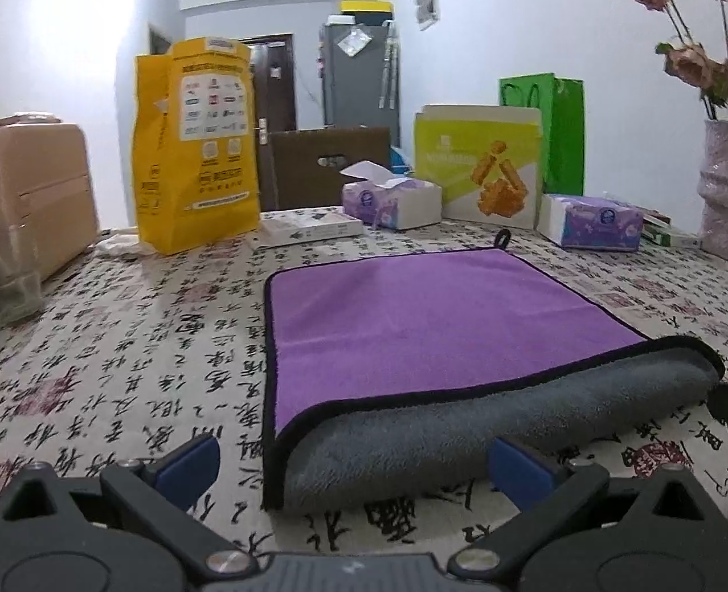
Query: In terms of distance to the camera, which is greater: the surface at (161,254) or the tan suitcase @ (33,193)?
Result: Probably the surface at (161,254).
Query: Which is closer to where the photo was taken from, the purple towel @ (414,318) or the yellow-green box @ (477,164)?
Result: The purple towel, it seems.
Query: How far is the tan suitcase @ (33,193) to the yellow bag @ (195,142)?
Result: Estimated: 24.4 centimetres.
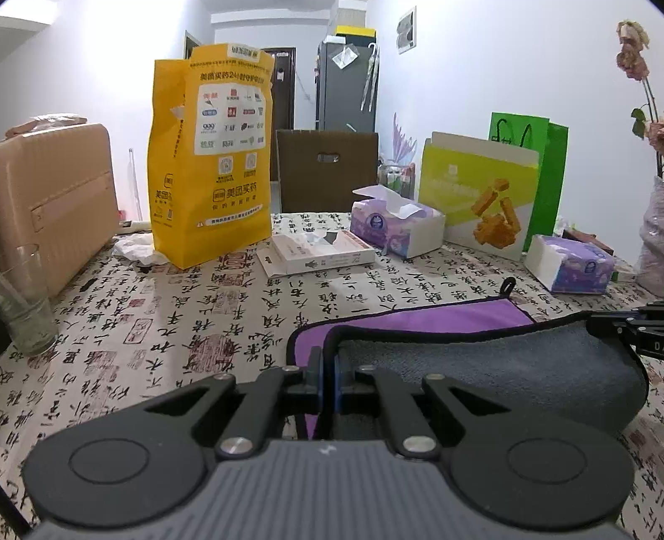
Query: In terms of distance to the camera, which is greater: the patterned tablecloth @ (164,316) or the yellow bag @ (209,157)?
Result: Probably the yellow bag.
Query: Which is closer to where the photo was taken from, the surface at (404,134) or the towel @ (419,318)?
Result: The towel @ (419,318), it seems.
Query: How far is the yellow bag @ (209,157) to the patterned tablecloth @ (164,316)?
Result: Estimated: 20.3 centimetres.
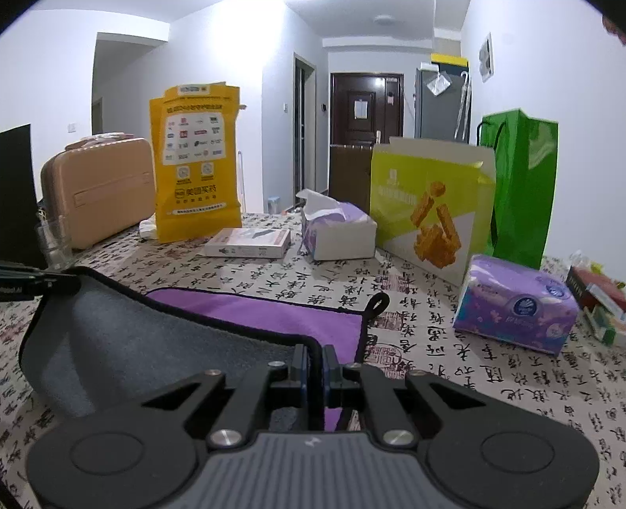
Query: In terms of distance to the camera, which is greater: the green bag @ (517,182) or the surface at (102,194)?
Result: Probably the surface at (102,194).
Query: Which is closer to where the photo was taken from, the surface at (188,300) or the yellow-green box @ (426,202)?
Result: The surface at (188,300), it seems.
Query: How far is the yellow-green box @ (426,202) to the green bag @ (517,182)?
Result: Estimated: 14.8 centimetres.
